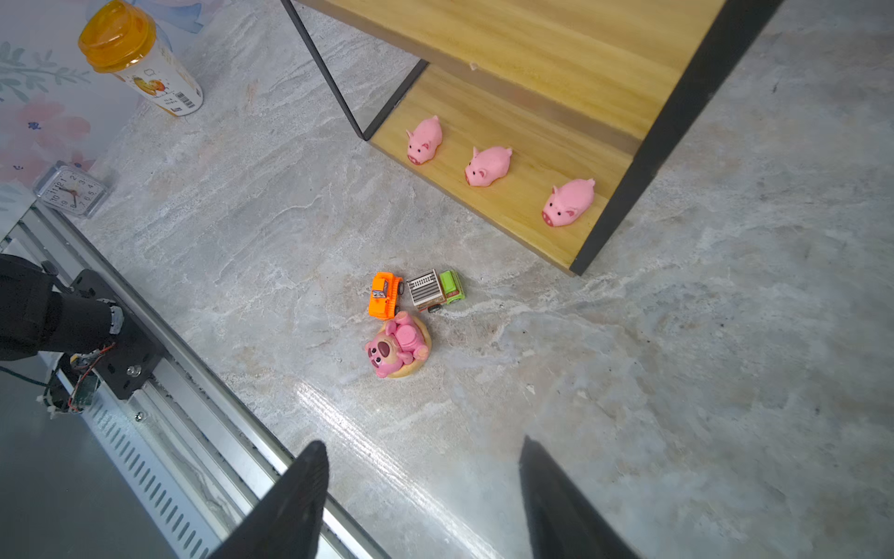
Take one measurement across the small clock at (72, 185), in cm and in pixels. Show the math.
Actual size ≈ 6.4 cm
Edge pixels: (60, 211), (81, 170)
Size in pixels = √((81 - 60)² + (211 - 170)²) = 46 px
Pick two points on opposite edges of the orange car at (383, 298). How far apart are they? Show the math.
Actual size ≈ 4.6 cm
Edge pixels: (380, 319), (389, 272)
Size in pixels = √((389 - 380)² + (319 - 272)²) = 48 px
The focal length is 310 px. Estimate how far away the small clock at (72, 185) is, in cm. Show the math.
Distance from the camera = focal length · actual size / size in pixels = 310 · 6.4 / 46 = 43.1 cm
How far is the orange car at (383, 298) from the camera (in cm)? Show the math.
Distance from the camera = focal length · actual size / size in pixels = 310 · 4.6 / 48 = 29.7 cm
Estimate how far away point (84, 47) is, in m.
0.40
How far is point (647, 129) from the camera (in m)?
0.14
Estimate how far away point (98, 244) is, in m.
0.46
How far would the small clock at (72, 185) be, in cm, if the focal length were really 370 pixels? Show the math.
Distance from the camera = focal length · actual size / size in pixels = 370 · 6.4 / 46 = 51.5 cm
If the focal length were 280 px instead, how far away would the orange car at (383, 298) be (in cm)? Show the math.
Distance from the camera = focal length · actual size / size in pixels = 280 · 4.6 / 48 = 26.8 cm
